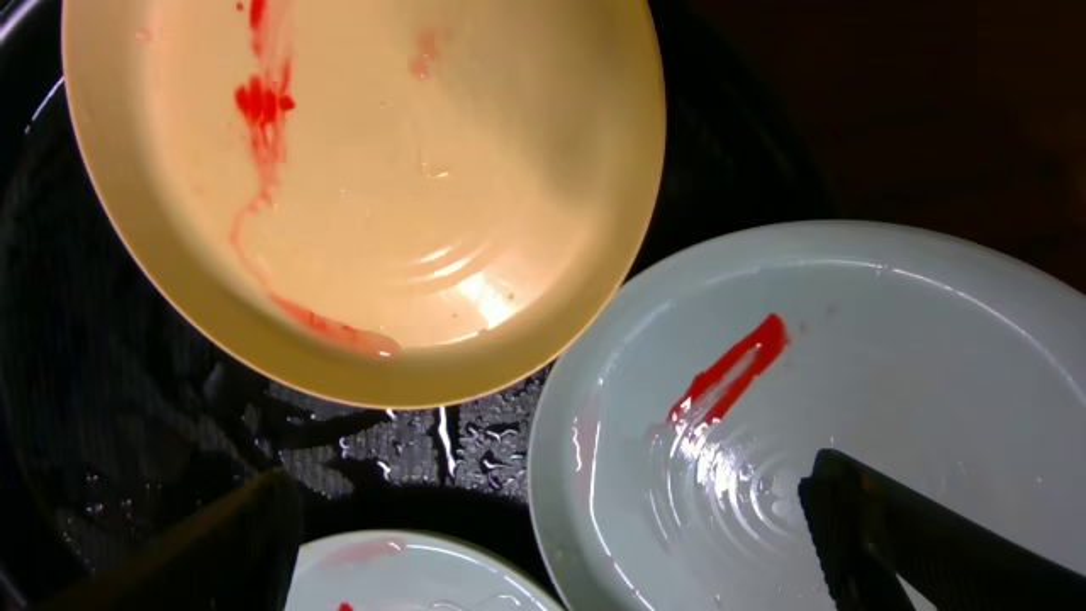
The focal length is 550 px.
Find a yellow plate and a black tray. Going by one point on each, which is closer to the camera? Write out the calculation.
Yellow plate: at (375, 162), depth: about 18.4 cm
Black tray: at (145, 423), depth: about 23.2 cm
Compare the depths: 18.4 < 23.2
Closer to the camera: yellow plate
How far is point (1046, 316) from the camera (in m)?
0.14
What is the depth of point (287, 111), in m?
0.18
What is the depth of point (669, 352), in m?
0.19
